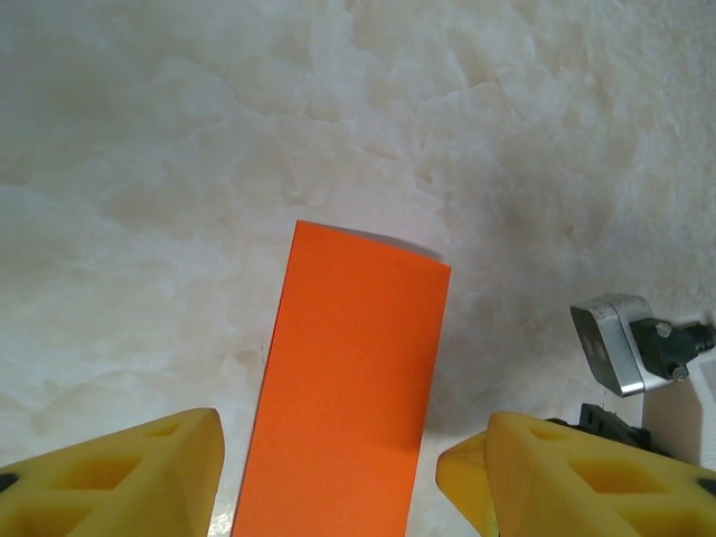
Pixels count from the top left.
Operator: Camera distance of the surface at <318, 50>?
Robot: The estimated depth of the surface at <318, 50> from the camera is 8.6 inches.
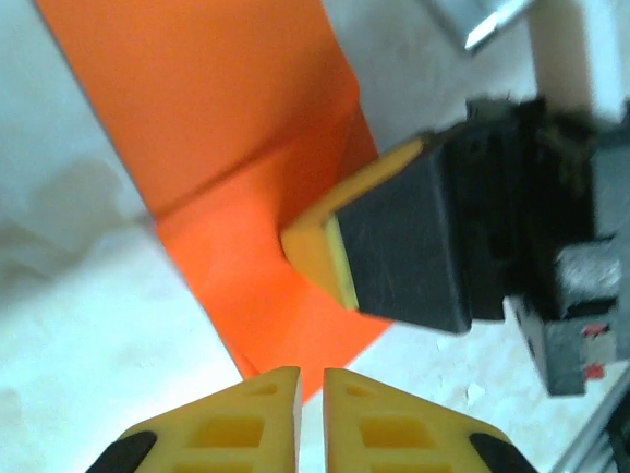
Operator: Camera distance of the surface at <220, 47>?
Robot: The estimated depth of the surface at <220, 47> from the camera is 5.9 inches.
